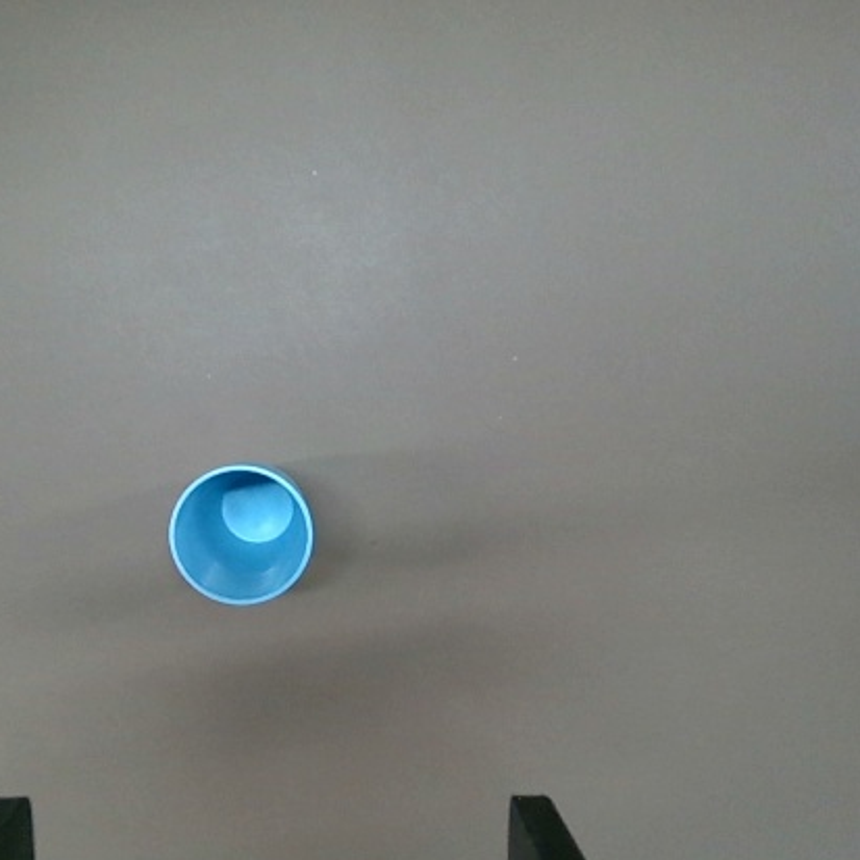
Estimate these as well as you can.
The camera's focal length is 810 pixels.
| the blue cup at column 242, row 525 horizontal side vs hand | Left |
